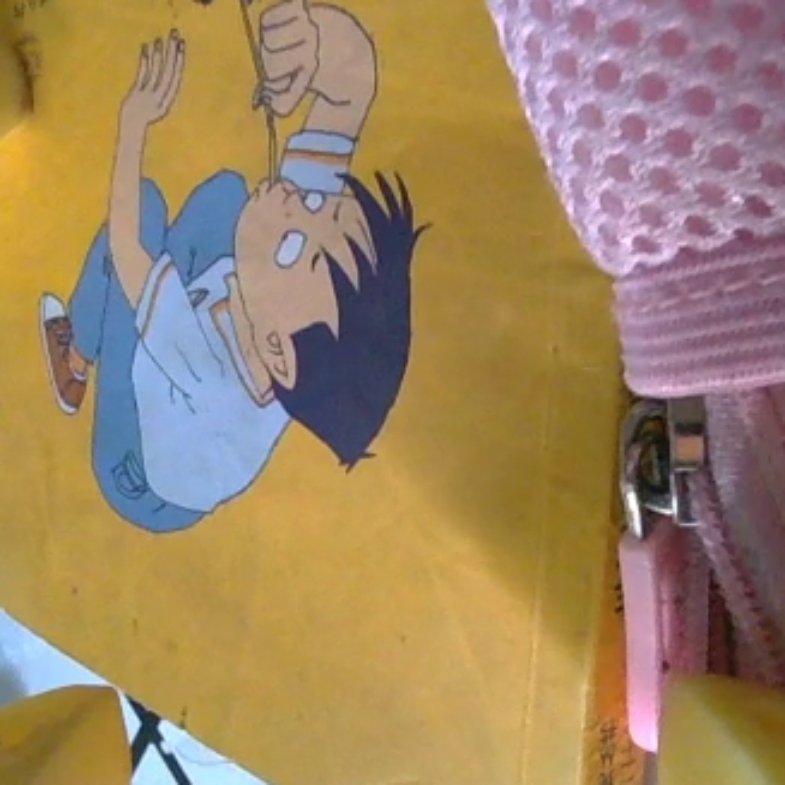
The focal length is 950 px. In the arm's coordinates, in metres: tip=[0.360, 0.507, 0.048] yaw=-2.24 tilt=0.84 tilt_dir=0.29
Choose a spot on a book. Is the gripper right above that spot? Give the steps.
Book: at (394, 589)
Going straight down, the gripper lands at: (498, 681)
Offset right in the picture ≈ -0.015 m
Offset up in the picture ≈ 0.008 m
Picture right, in the arm's axes = (cos(yaw), sin(yaw)) = (cos(-2.24), sin(-2.24)) = (-0.620, -0.784)
Picture up, in the arm's axes = (-sin(yaw), cos(yaw)) = (0.784, -0.620)
Move = offset right × picture right + offset up × picture up = -0.015 × (-0.620, -0.784) + 0.008 × (0.784, -0.620) = (0.016, 0.007) m
New position = tip + move = (0.360, 0.507) + (0.016, 0.007) = (0.376, 0.514) m
Distance to move = √(0.016² + 0.007²) = 0.017 m
Lined up (within 0.02 m)? 0.017 < 0.02, so yes
